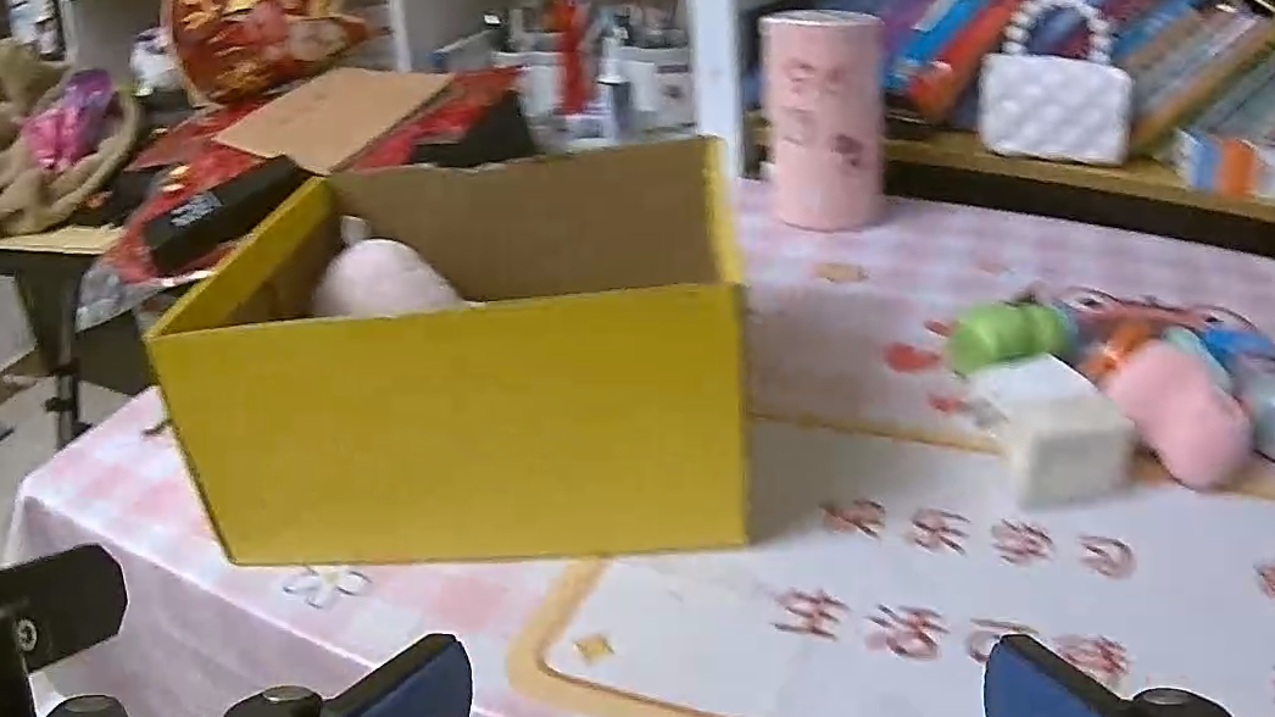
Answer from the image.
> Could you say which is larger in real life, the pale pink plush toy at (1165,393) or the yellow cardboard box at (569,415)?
The yellow cardboard box
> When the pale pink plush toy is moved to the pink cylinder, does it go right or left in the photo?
Left
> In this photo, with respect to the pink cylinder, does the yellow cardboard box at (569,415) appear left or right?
Left
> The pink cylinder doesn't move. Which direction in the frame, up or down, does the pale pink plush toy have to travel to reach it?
Up
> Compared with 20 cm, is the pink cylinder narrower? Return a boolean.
True
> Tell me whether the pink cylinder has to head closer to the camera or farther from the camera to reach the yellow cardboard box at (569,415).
Closer
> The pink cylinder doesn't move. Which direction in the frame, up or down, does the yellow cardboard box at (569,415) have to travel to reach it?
Up
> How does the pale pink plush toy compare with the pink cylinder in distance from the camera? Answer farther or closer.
Closer
